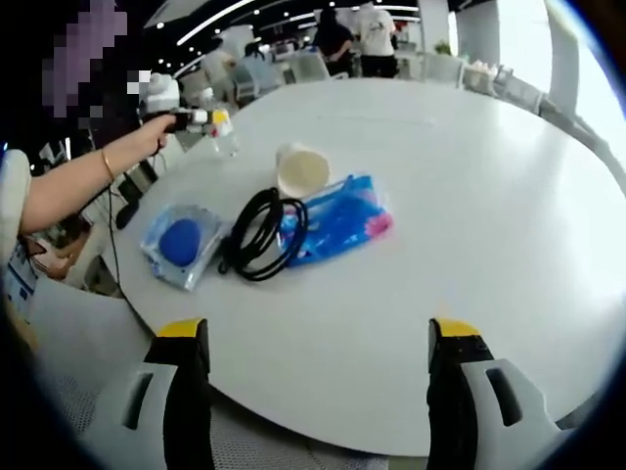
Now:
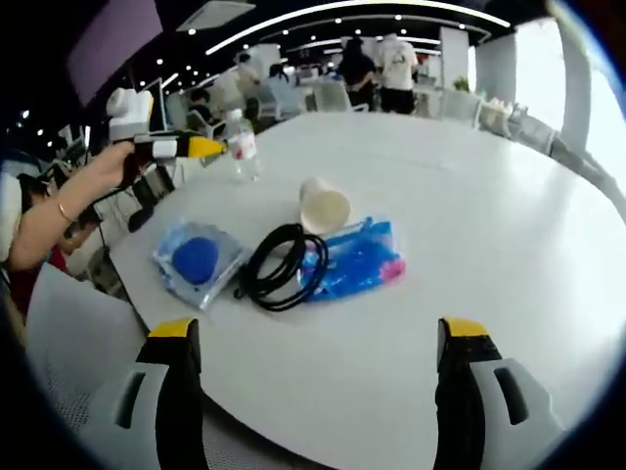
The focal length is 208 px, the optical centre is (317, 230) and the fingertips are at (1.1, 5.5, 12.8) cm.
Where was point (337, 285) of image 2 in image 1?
[321, 246]
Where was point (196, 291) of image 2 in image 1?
[182, 272]
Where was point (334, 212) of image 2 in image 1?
[312, 173]
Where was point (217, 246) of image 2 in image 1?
[199, 224]
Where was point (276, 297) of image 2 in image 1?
[257, 265]
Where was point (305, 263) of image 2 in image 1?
[284, 227]
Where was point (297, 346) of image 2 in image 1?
[284, 314]
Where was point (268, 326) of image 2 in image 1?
[253, 298]
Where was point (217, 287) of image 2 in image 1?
[201, 264]
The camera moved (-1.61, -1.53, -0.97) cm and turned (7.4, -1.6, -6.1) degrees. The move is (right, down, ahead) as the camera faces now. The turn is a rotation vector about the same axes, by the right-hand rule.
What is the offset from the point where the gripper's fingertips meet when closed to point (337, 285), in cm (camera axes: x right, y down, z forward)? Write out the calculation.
Same point in image 1: (321, 246)
Lens distortion: too large to triangulate
Depth by eye ≈ 22.5 cm
Right of the camera ≈ 2.3 cm
Down from the camera ≈ 6.1 cm
Offset = (right, down, depth) − fingertips = (2.3, 6.1, 22.5) − (1.1, 5.5, 12.8) = (1.2, 0.6, 9.7) cm
Would the fingertips close on that exact spot? no
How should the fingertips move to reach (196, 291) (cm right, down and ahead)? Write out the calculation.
Same point in image 1: (182, 272)
Lens distortion: too large to triangulate
Depth by eye ≈ 23.6 cm
Right of the camera ≈ -16.2 cm
Down from the camera ≈ 8.1 cm
Offset = (right, down, depth) − fingertips = (-16.2, 8.1, 23.6) − (1.1, 5.5, 12.8) = (-17.3, 2.6, 10.8) cm
Would the fingertips close on that exact spot? no
